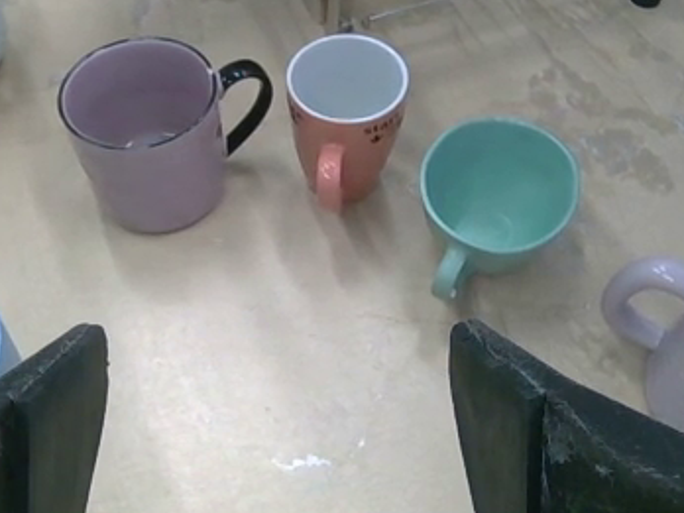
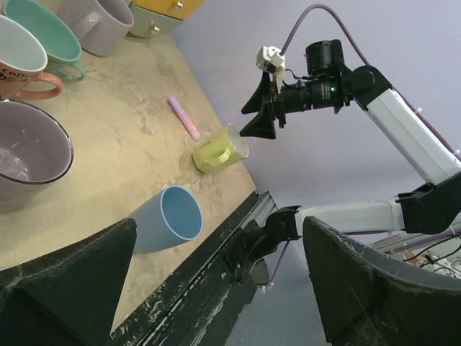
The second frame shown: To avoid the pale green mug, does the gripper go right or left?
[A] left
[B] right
B
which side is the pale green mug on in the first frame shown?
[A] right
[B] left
A
